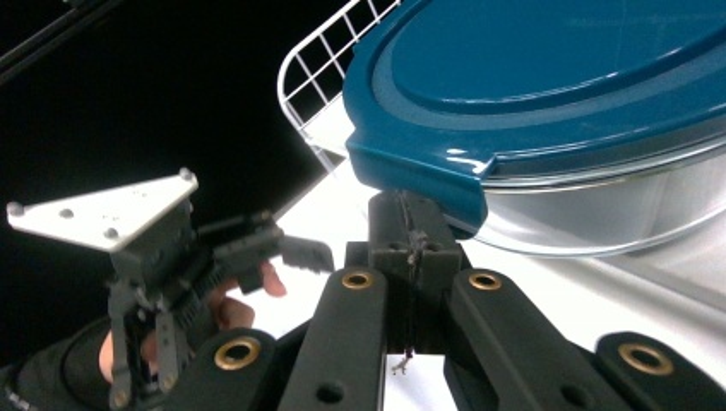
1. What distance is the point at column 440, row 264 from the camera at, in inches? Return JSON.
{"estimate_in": 3.0}
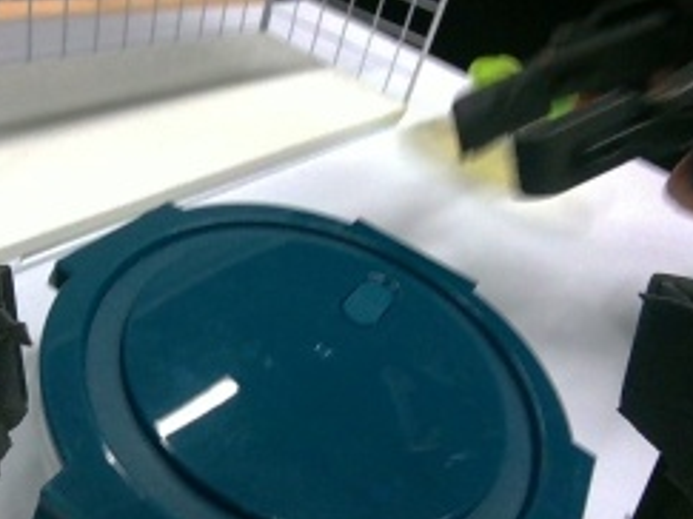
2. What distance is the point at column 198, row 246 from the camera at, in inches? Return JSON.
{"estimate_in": 7.6}
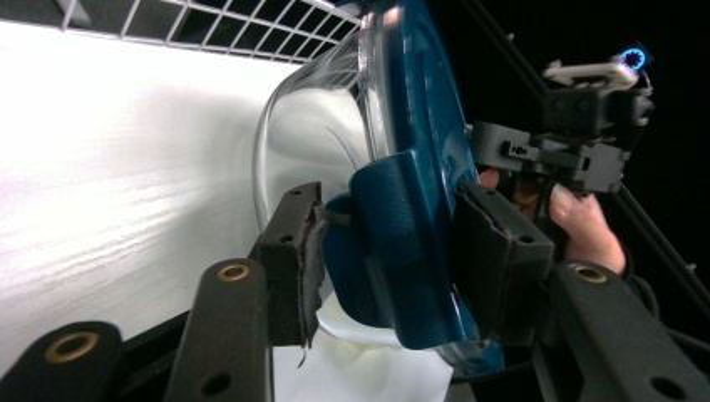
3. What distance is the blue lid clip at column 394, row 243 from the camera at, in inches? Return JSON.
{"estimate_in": 3.7}
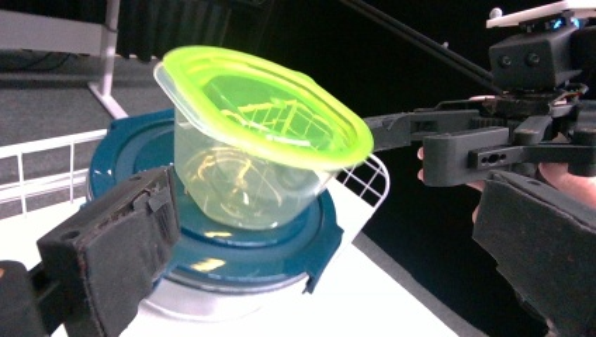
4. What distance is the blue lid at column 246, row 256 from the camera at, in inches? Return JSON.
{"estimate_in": 6.0}
